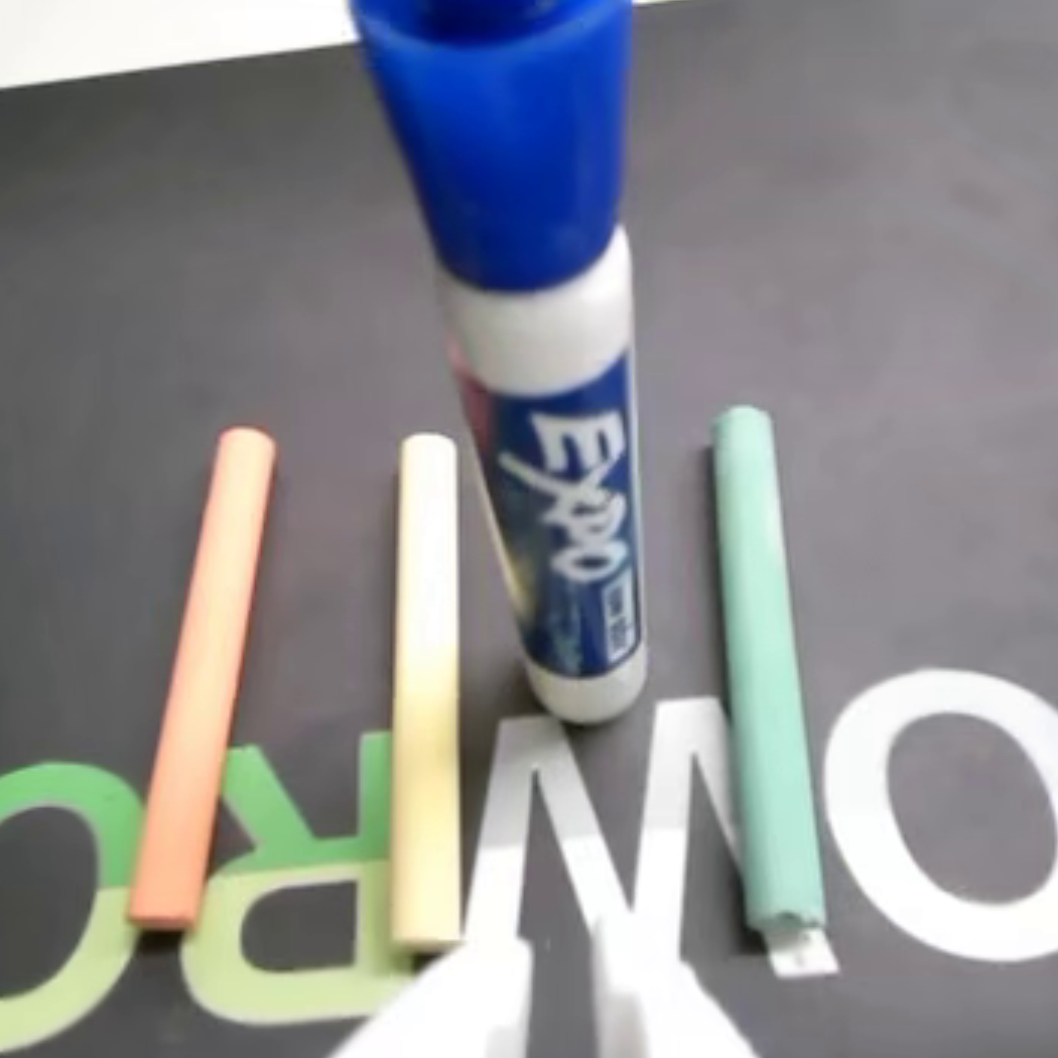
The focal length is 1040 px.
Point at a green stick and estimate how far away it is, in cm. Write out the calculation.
Pixel: (769, 672)
Edge pixels: (730, 410), (793, 975)
Apparent size = sqrt((793 - 730)**2 + (975 - 410)**2) = 569 px
Physical size ~ 8.4 cm
Distance from the camera = focal length * physical size / apparent size = 1040 * 8.4 / 569 = 15.4 cm
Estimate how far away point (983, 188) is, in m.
0.209
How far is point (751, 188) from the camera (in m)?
0.215
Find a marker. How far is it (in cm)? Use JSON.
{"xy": [548, 457], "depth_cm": 9.9}
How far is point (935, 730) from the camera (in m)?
0.151
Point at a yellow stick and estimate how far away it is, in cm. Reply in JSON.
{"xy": [427, 684], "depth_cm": 15.4}
